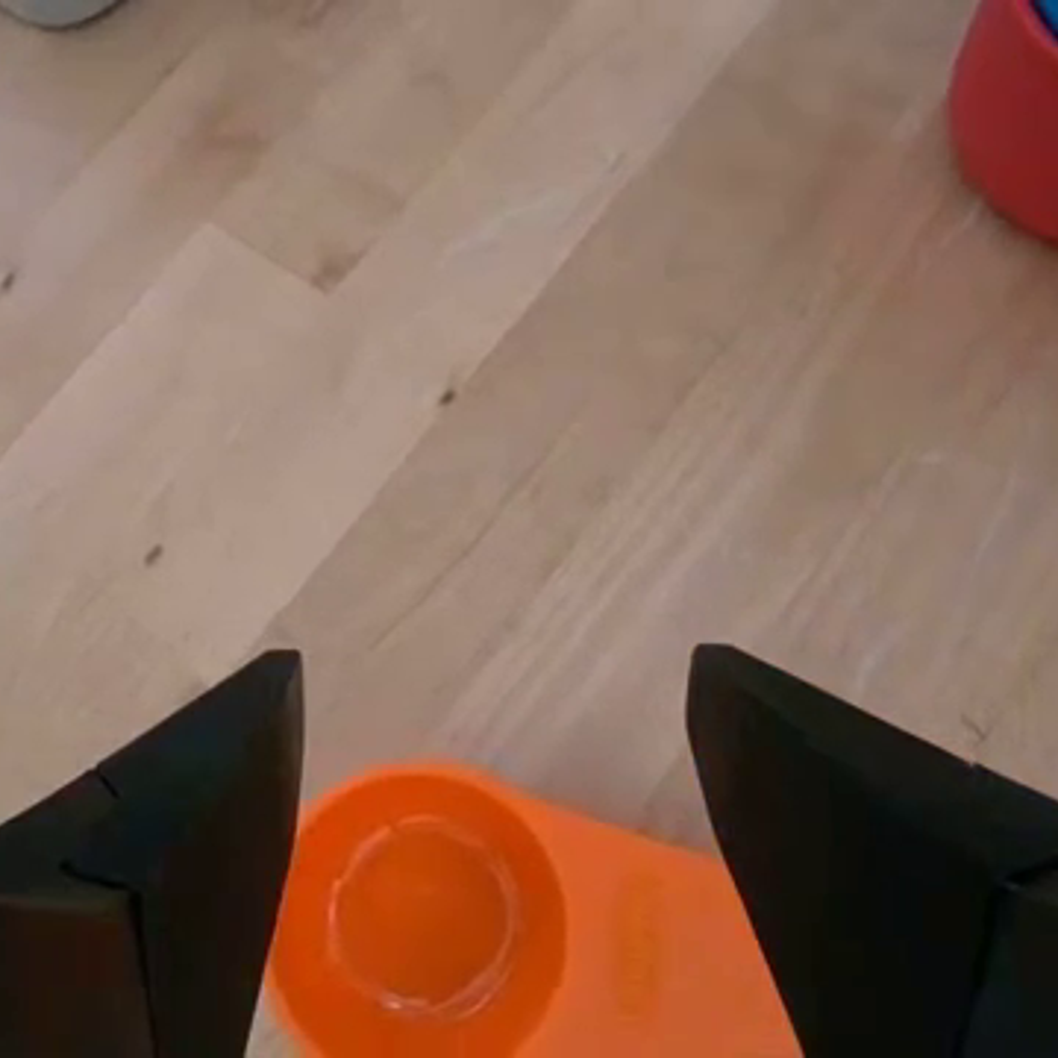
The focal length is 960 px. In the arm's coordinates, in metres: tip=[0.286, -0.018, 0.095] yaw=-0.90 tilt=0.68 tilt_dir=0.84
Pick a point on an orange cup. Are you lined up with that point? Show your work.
Orange cup: at (495, 930)
Where the gripper would land if lowered straight down: (526, 774)
Offset right in the image ≈ -0.007 m
Offset up in the image ≈ -0.031 m
Image right, in the arm's axes = (cos(yaw), sin(yaw)) = (cos(-0.90), sin(-0.90)) = (0.622, -0.783)
Image up, in the arm's axes = (-sin(yaw), cos(yaw)) = (0.783, 0.622)
Move = offset right × image right + offset up × image up = -0.007 × (0.622, -0.783) + (-0.031) × (0.783, 0.622) = (-0.029, -0.014) m
Target = tip + move = (0.286, -0.018) + (-0.029, -0.014) = (0.257, -0.032) m
Distance to move = √((-0.029)² + (-0.014)²) = 0.032 m
Lined up (within 0.02 m)? 0.032 ≥ 0.02, so no
